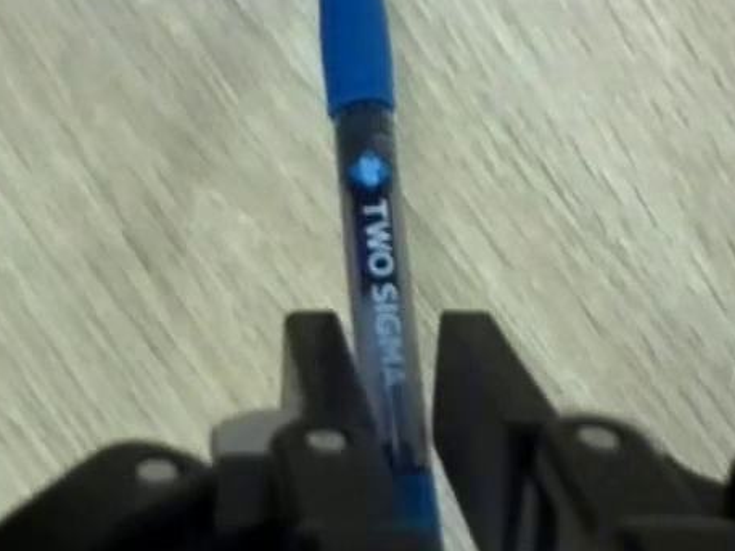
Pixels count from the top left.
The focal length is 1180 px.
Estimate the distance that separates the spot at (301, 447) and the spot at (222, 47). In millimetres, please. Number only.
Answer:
112
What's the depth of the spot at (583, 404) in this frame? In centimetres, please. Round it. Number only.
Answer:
23
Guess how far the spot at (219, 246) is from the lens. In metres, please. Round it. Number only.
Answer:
0.23
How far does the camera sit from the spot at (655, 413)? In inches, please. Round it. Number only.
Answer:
9
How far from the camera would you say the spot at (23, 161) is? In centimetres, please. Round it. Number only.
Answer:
23
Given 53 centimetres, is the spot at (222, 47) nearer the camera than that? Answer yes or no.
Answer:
yes
